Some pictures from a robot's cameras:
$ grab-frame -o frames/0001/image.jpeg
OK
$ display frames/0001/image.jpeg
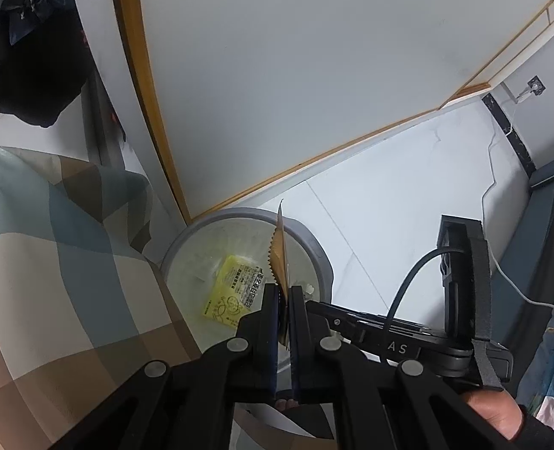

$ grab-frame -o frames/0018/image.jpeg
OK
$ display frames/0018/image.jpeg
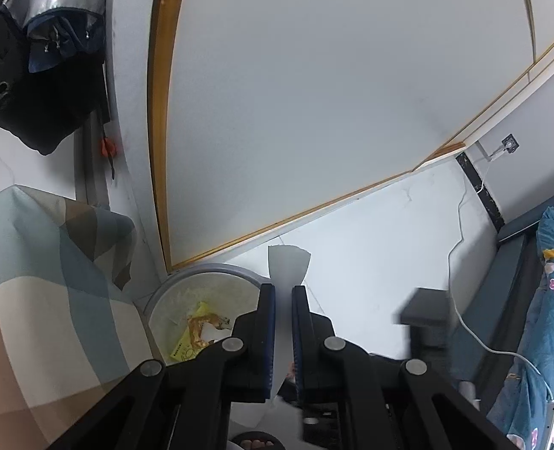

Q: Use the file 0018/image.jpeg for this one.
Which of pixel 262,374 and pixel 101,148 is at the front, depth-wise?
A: pixel 262,374
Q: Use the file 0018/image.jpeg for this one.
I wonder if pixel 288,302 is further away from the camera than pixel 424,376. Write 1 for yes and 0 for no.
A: 1
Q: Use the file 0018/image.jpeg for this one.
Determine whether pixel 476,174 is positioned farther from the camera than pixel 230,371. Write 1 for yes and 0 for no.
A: 1
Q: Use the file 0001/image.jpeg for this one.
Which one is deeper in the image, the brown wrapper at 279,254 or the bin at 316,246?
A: bin
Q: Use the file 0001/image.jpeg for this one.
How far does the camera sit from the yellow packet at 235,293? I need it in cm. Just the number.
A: 44.5
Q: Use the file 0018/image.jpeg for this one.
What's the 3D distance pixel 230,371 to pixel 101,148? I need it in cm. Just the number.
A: 68.2
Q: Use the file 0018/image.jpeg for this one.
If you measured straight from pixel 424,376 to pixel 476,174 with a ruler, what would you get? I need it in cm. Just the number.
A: 154.1
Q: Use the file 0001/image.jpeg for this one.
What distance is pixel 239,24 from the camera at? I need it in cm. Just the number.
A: 12.7
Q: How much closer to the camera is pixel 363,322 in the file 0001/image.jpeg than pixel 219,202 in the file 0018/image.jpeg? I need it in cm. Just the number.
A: 14.0
